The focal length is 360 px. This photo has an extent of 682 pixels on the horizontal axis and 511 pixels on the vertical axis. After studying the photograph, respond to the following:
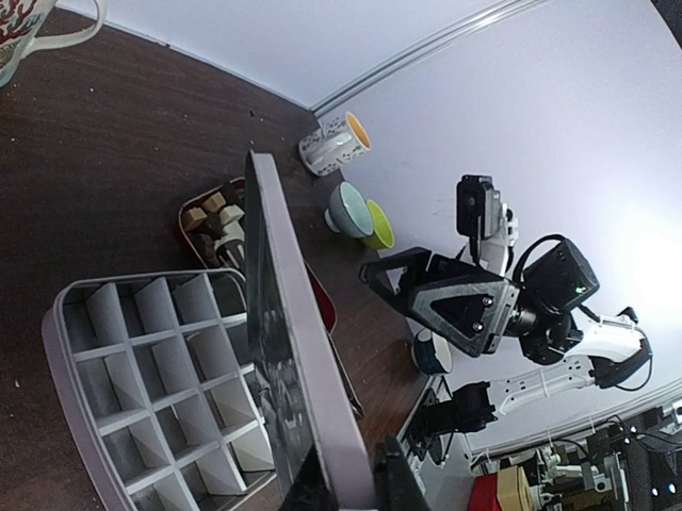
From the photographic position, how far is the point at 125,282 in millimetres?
229

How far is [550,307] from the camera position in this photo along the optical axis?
0.315 metres

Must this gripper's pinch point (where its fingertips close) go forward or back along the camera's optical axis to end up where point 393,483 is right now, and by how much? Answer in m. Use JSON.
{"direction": "back", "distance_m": 0.026}

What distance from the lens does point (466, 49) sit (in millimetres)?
737

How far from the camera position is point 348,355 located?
539mm

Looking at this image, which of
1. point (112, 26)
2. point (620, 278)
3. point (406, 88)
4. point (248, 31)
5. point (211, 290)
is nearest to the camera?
point (211, 290)

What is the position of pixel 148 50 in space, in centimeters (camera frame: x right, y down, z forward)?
(-28.4, -30.4, 38.7)

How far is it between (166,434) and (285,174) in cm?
46.0

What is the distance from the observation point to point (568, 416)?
72.1 centimetres

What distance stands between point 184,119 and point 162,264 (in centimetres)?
22.2

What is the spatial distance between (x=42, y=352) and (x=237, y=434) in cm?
16.2

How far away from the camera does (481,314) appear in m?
0.264

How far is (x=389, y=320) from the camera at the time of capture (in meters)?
0.720

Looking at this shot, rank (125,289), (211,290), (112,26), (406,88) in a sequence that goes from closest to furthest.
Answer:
(125,289) < (211,290) < (112,26) < (406,88)

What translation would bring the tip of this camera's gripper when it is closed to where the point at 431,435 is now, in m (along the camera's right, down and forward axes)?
(0.154, 0.272, 0.532)

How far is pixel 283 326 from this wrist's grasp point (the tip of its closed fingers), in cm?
4.2

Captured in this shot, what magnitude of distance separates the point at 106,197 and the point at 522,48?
2.902ft

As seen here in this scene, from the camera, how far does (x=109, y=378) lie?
21.9 centimetres

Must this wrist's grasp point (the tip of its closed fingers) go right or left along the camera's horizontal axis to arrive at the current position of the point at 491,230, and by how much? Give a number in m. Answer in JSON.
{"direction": "right", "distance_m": 0.119}

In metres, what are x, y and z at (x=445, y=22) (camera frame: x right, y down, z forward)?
(0.230, -0.586, 0.706)

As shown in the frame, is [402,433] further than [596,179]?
No

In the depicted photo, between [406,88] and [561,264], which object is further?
[406,88]

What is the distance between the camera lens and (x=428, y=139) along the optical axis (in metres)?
0.806

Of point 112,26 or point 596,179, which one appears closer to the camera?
point 112,26

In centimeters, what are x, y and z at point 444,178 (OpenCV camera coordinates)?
(22.1, -20.6, 80.2)

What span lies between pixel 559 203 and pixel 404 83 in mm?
473

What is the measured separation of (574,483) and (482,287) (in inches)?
55.01
